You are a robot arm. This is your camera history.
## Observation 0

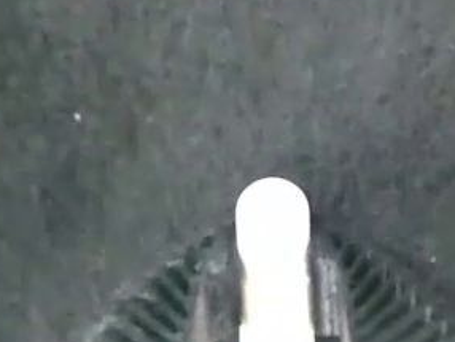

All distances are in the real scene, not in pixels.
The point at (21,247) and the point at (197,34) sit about 5cm from each other.
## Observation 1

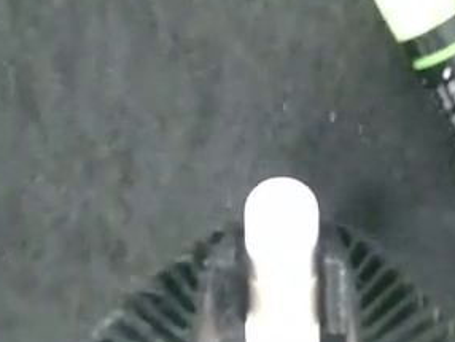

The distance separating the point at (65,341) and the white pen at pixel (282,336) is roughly 5cm.
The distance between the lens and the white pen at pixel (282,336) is 12cm.
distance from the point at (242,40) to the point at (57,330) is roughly 7cm
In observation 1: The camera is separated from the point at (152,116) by 14cm.
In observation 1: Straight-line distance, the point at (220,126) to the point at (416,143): 4cm.
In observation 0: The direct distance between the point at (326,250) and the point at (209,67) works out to 4cm.
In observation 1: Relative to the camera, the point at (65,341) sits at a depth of 15cm.
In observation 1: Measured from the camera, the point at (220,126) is 13cm away.
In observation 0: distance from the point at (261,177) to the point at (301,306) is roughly 2cm
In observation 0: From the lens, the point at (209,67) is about 12cm away.
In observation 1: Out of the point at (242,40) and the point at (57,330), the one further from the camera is the point at (57,330).
